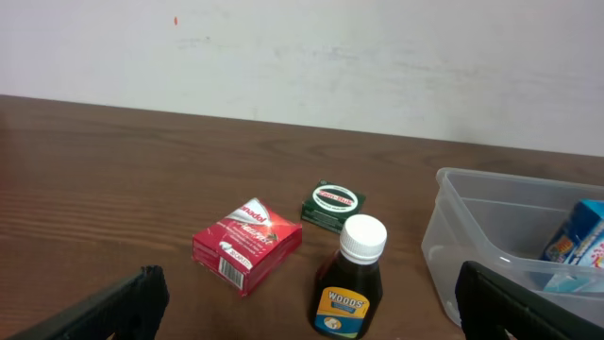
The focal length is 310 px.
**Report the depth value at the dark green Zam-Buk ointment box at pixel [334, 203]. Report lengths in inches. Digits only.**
14.6

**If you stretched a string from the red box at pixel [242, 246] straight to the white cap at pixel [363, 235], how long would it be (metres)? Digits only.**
0.127

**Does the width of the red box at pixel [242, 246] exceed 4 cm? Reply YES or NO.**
YES

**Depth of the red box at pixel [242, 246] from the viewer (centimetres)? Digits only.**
28.1

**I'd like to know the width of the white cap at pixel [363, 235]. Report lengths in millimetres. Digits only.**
28

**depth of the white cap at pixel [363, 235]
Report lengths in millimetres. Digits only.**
203

